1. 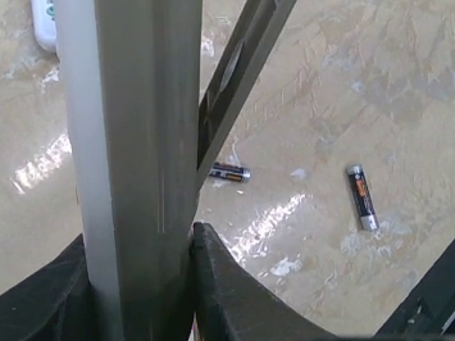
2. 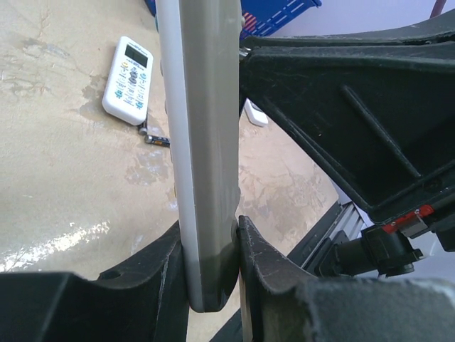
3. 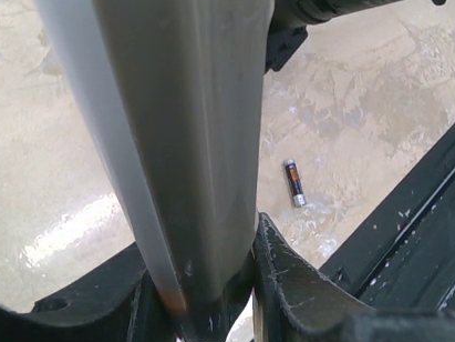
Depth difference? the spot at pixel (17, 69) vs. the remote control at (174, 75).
Approx. 28.1 cm.
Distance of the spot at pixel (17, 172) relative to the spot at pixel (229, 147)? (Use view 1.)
Approx. 12.8 cm.
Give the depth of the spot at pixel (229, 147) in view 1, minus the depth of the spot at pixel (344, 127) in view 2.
21.2 cm.
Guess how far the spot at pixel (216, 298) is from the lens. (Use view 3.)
Approx. 10.4 cm.
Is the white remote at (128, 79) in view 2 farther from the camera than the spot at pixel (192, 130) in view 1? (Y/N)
Y.
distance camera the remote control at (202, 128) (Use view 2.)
Approx. 7.9 cm.
